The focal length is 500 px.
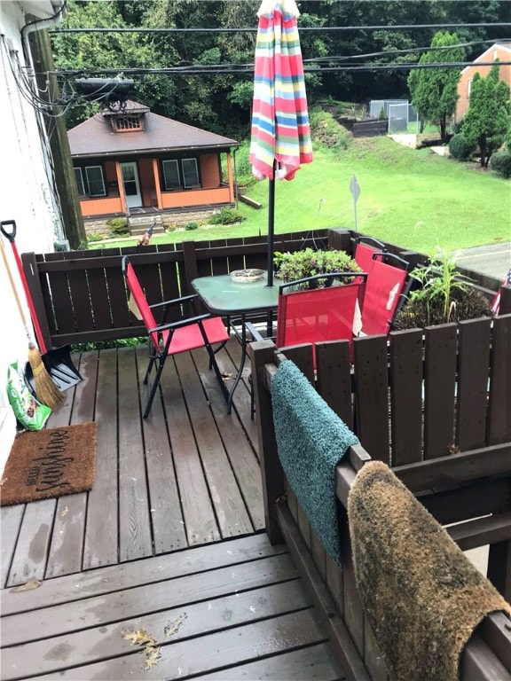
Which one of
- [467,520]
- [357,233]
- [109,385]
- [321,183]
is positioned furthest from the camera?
[321,183]

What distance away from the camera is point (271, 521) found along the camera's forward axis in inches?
88.9

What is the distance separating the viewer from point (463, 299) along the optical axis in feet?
8.43

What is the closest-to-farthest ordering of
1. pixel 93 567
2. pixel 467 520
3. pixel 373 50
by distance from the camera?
pixel 93 567 < pixel 467 520 < pixel 373 50

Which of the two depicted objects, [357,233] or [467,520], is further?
[357,233]

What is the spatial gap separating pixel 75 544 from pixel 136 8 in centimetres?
3289

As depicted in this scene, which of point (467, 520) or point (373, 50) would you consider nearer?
point (467, 520)

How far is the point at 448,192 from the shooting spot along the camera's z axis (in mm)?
19750

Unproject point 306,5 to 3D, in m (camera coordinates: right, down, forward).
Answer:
(3.02, -19.81, 29.61)

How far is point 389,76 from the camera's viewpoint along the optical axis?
1334 inches

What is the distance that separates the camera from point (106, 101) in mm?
8953

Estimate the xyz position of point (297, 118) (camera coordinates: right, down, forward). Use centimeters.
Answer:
(31, -161, 363)

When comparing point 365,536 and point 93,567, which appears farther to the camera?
point 93,567

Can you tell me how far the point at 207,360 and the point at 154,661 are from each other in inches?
113

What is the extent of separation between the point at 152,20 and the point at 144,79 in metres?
4.09

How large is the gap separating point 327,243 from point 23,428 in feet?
10.9

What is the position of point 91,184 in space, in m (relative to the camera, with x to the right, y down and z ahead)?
(-7.10, -6.76, 21.72)

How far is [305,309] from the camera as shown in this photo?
288cm

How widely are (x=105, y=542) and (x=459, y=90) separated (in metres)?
32.6

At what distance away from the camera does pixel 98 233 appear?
2061 centimetres

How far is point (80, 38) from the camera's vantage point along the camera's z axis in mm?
25531

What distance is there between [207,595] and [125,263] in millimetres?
2512

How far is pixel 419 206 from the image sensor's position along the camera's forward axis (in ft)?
60.1
